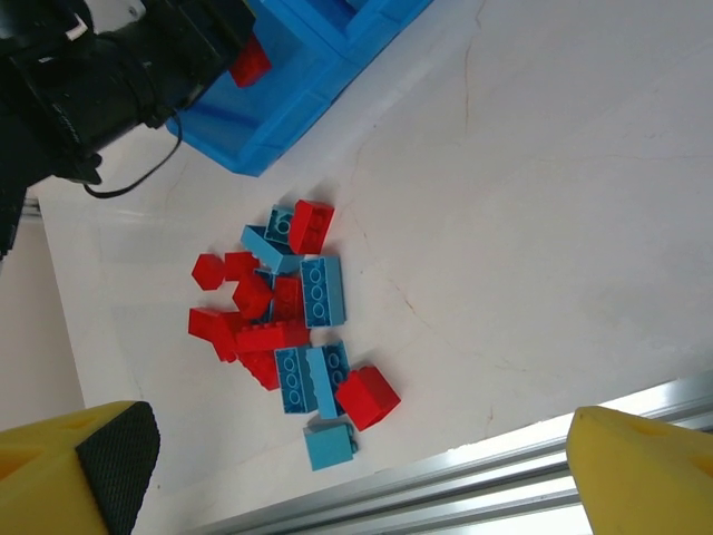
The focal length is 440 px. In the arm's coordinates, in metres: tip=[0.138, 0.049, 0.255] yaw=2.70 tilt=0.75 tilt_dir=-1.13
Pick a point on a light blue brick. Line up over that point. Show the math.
Light blue brick: pixel (328, 359)
Spot straight below the gripper: (574, 314)
Offset right in the image ~ -0.196 m
Offset up in the image ~ -0.054 m
Image right, in the arm's axes = (cos(yaw), sin(yaw)) = (cos(2.70), sin(2.70)) = (-0.904, 0.427)
Image up, in the arm's axes = (-sin(yaw), cos(yaw)) = (-0.427, -0.904)
Move = offset right * image right + offset up * image up = -0.196 * (-0.904, 0.427) + (-0.054) * (-0.427, -0.904) = (0.200, -0.035) m
Target = tip + move = (0.138, 0.049) + (0.200, -0.035) = (0.338, 0.014) m
Distance to move = sqrt(0.200**2 + (-0.035)**2) = 0.203 m
Lined up before the move (within 0.02 m)? 0.203 >= 0.02, so no
